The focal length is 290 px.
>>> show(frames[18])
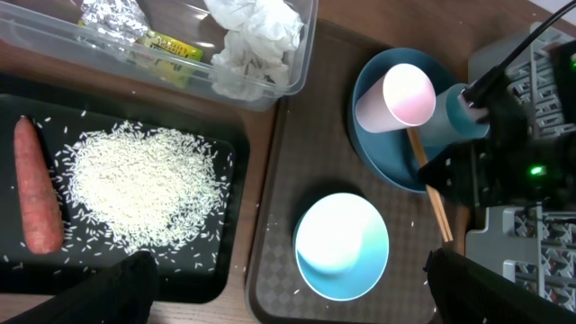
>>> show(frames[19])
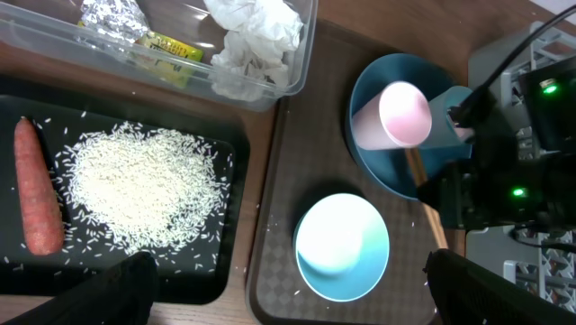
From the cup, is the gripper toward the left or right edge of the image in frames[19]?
Left.
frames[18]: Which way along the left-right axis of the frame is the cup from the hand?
Right.
